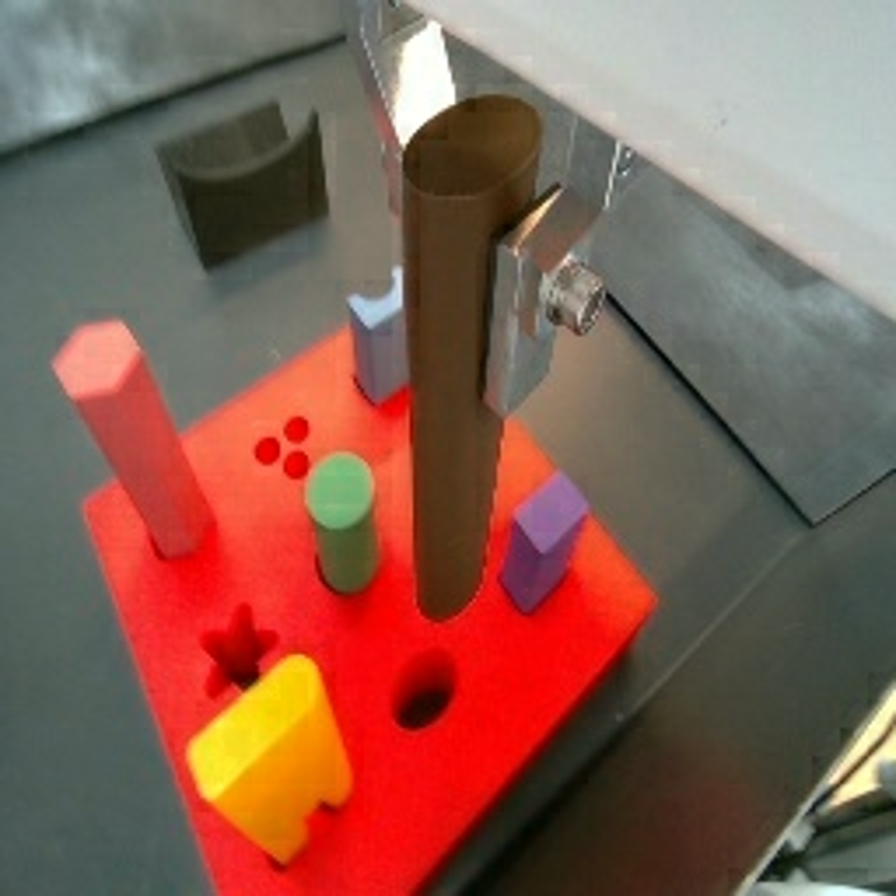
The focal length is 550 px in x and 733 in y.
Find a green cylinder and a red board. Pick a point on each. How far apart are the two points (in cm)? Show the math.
Green cylinder: pixel (341, 491), depth ≈ 25.7 cm
Red board: pixel (512, 680), depth ≈ 27.1 cm
Gap across the image ≈ 10.9 cm
Depth gap = 27.1 − 25.7 = 1.4 cm
Total distance = √(gap across the image² + depth gap²) = √(10.9² + 1.4²) = 11.0 cm
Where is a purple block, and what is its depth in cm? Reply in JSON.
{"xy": [547, 523], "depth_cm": 25.3}
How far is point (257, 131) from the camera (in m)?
0.527
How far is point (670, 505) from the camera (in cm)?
37.7
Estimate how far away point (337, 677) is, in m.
0.269
